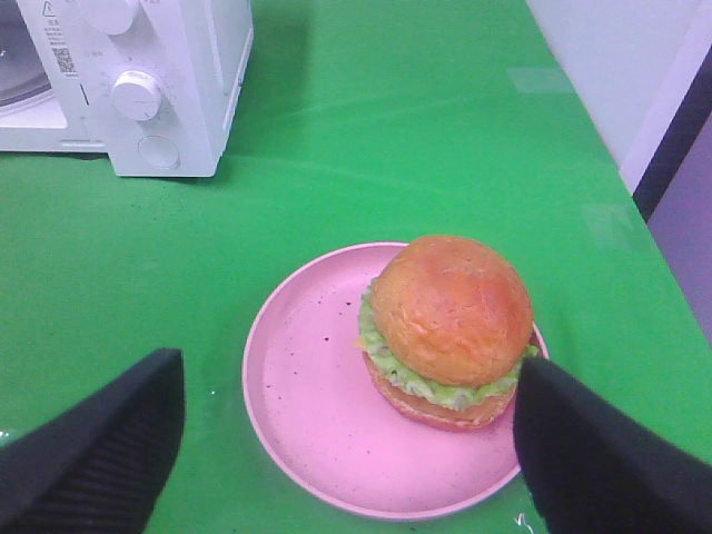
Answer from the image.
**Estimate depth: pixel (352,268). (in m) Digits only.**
0.444

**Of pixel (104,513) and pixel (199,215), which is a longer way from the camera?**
pixel (199,215)

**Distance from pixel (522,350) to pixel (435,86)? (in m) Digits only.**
0.417

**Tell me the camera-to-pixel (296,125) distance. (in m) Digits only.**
0.608

